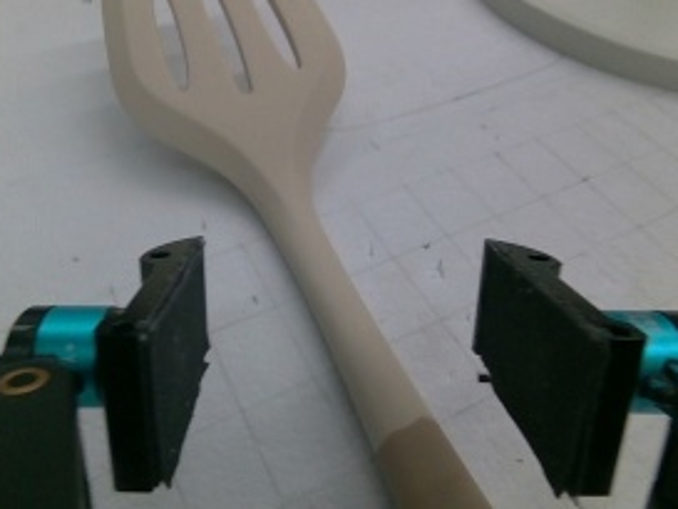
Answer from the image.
Comparing the point at <306, 299> and the point at <289, 70>, the smaller distance from the camera belongs to the point at <306, 299>.
The camera's distance to the handle at pixel <348, 328> comes out to 6 inches.
Weighing the point at <450, 207> against the point at <130, 269> for camera distance, the nearer is the point at <130, 269>.
From where the picture was taken, the point at <664, 187> is about 8 inches away.
